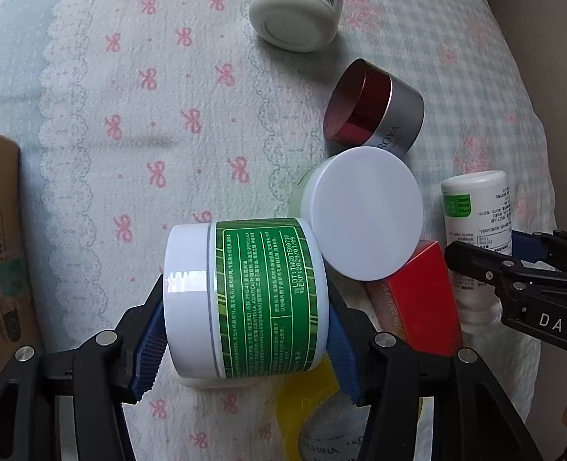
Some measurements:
(1) Does pixel (452, 153) fall at a range of less than 20 inches from the camera? Answer in JSON.
Solution: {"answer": true}
(2) For pixel (339, 347) and pixel (318, 210), whose distance to the camera is larger? Answer in JSON.
Solution: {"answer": "pixel (318, 210)"}
(3) What is the depth value of pixel (141, 435) in inches? Answer in JSON.
Solution: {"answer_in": 6.0}
(4) Find the distance between pixel (30, 48) and the camera. Give it in inches. Answer in JSON.
Solution: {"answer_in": 4.7}
(5) need distance pixel (141, 435) to pixel (30, 48)
Give it in inches. Answer in JSON.
Solution: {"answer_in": 11.6}
(6) So how far is pixel (318, 210) from pixel (81, 289) in inches? Answer in JSON.
Solution: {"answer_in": 5.8}
(7) How far from pixel (452, 153) is pixel (339, 347) in inches? Answer in JSON.
Solution: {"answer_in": 7.5}
(8) Report the depth value at pixel (10, 177). Give it in inches. Answer in JSON.
Solution: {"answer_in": 4.8}
